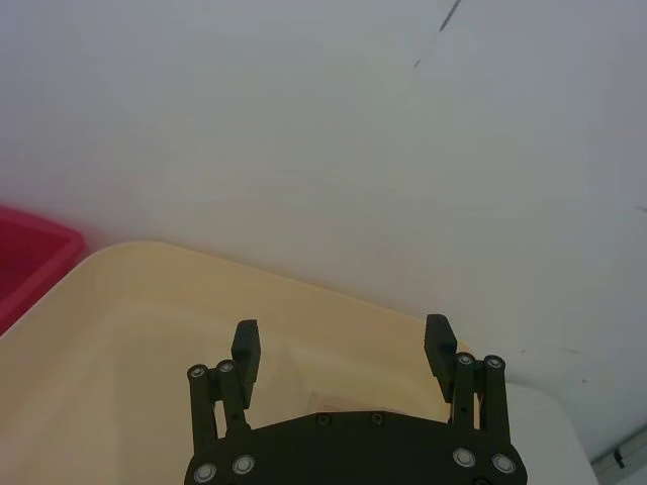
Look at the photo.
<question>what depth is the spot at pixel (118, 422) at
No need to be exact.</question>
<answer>about 286 mm</answer>
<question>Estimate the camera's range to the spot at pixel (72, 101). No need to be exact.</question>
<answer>about 306 mm</answer>
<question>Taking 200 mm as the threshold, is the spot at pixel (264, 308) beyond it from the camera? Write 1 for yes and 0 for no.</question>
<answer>1</answer>
